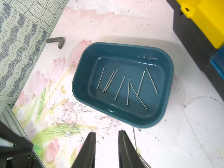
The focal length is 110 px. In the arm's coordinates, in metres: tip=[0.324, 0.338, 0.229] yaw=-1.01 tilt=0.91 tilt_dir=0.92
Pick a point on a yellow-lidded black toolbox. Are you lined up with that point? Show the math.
Yellow-lidded black toolbox: at (216, 9)
Where the gripper would land if it went straight down: (137, 127)
Gap right in the image ≈ 0.123 m
Gap up in the image ≈ 0.130 m
Image right, in the arm's axes = (cos(yaw), sin(yaw)) = (cos(-1.01), sin(-1.01)) = (0.532, -0.847)
Image up, in the arm's axes = (-sin(yaw), cos(yaw)) = (0.847, 0.532)
Move = gap right × image right + gap up × image up = 0.123 × (0.532, -0.847) + 0.130 × (0.847, 0.532) = (0.176, -0.035) m
Target = tip + move = (0.324, 0.338) + (0.176, -0.035) = (0.500, 0.303) m
Length of the move = √(0.176² + (-0.035)²) = 0.179 m
Lined up (within 0.02 m)? 0.179 ≥ 0.02, so no
